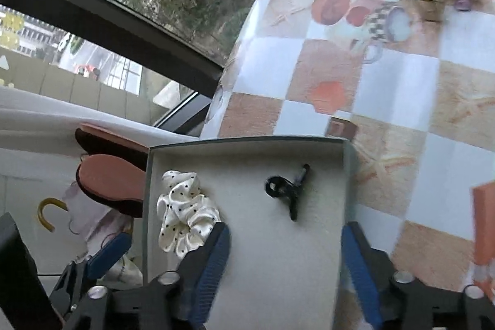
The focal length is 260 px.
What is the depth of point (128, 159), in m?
0.52
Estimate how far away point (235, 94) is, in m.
0.26
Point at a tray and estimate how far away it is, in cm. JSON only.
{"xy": [269, 323], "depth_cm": 19.7}
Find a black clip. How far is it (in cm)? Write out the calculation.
Pixel: (276, 187)
Opposite edges: (265, 183), (300, 192)
Span in pixels = sqrt((300 - 265)^2 + (192 - 183)^2) = 36 px
Physical span ≈ 2.8 cm
Distance from the camera = focal length * physical span / span in pixels = 260 * 2.8 / 36 = 20.2 cm
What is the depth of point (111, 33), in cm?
43.0
